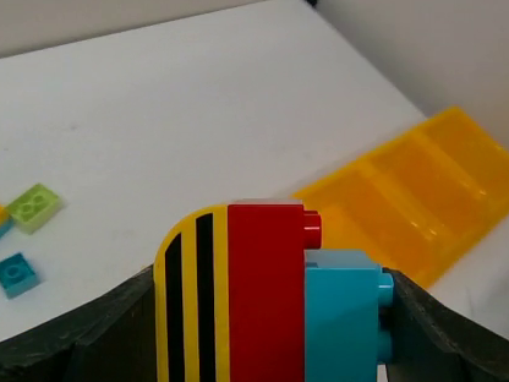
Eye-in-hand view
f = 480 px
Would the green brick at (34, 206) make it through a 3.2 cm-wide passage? No.
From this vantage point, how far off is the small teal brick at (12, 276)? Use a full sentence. Measured from the camera, the small teal brick at (12, 276) is 46.0 cm away.
